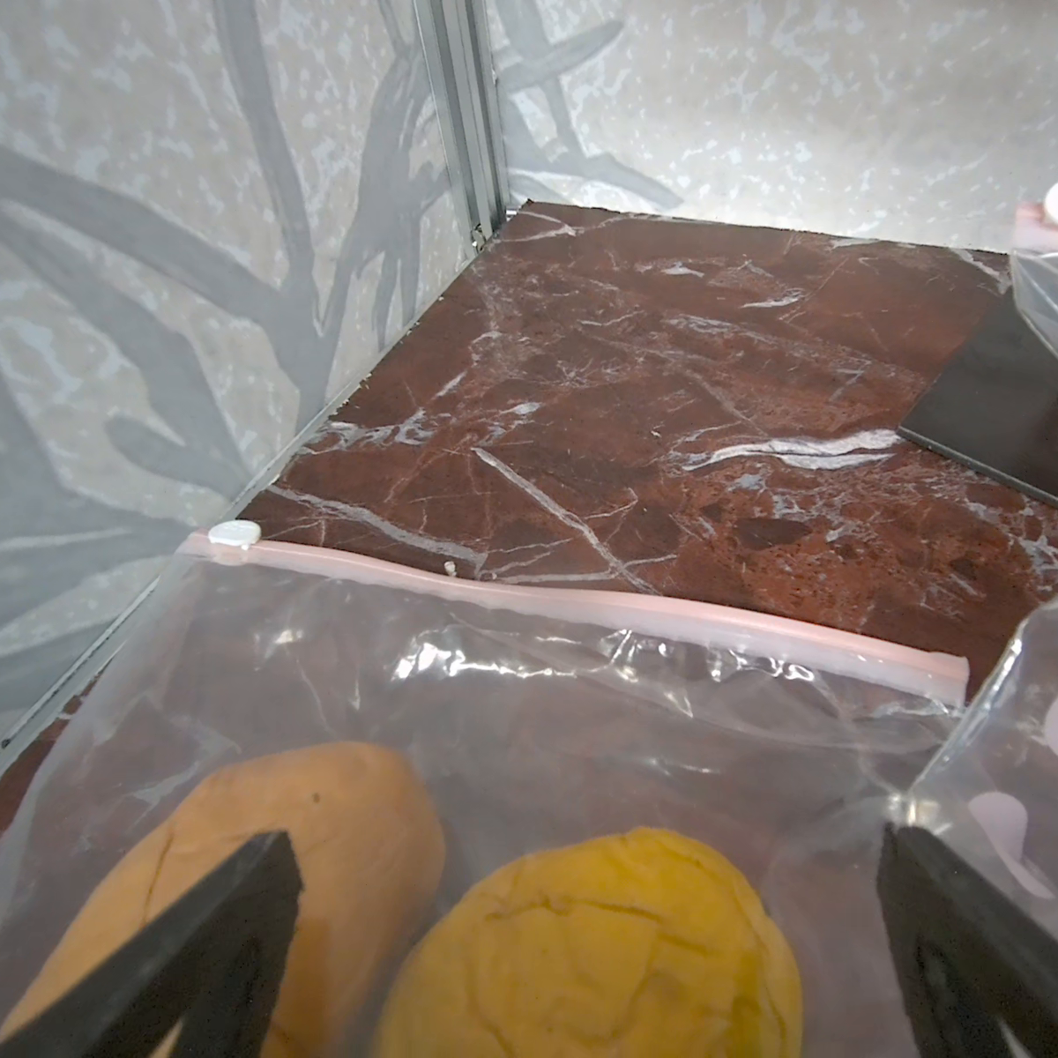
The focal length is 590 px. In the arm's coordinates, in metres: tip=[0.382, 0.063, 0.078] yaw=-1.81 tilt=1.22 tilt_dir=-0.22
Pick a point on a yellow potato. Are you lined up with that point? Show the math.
Yellow potato: pixel (597, 944)
Spot straight below the gripper: (594, 896)
Gap right in the image ≈ 0.001 m
Gap up in the image ≈ -0.007 m
Image right, in the arm's axes = (cos(yaw), sin(yaw)) = (cos(-1.81), sin(-1.81)) = (-0.237, -0.972)
Image up, in the arm's axes = (-sin(yaw), cos(yaw)) = (0.972, -0.237)
Move = gap right · image right + gap up · image up = 0.001 · (-0.237, -0.972) + (-0.007) · (0.972, -0.237) = (-0.007, 0.001) m
Goal = tip + move = (0.382, 0.063) + (-0.007, 0.001) = (0.375, 0.064) m
Distance to move = √((-0.007)² + 0.001²) = 0.007 m
Lined up (within 0.02 m)? 0.007 < 0.02, so yes
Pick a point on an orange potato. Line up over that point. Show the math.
Orange potato: pixel (312, 825)
Spot straight below the gripper: (594, 896)
Gap right in the image ≈ -0.056 m
Gap up in the image ≈ 0.012 m
Image right, in the arm's axes = (cos(yaw), sin(yaw)) = (cos(-1.81), sin(-1.81)) = (-0.237, -0.972)
Image up, in the arm's axes = (-sin(yaw), cos(yaw)) = (0.972, -0.237)
Move = gap right · image right + gap up · image up = -0.056 · (-0.237, -0.972) + 0.012 · (0.972, -0.237) = (0.025, 0.052) m
Goal = tip + move = (0.382, 0.063) + (0.025, 0.052) = (0.407, 0.115) m
Distance to move = √(0.025² + 0.052²) = 0.058 m
Lined up before moving (within 0.02 m)? 0.058 ≥ 0.02, so no
